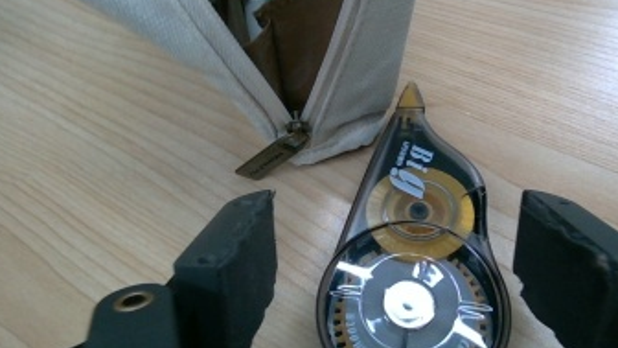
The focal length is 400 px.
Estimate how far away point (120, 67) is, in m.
0.180
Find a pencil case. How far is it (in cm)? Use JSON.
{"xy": [278, 56], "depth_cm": 10.7}
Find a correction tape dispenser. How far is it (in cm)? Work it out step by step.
Pixel: (414, 291)
Edges: (346, 225), (506, 291)
Size in the image = √((506 − 346)² + (291 − 225)²) = 173 px
True size ≈ 4.7 cm
Depth = focal length × true size ÷ size in the image = 400 × 4.7 ÷ 173 = 10.9 cm
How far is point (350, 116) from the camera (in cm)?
12.5
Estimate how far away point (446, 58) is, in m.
0.164
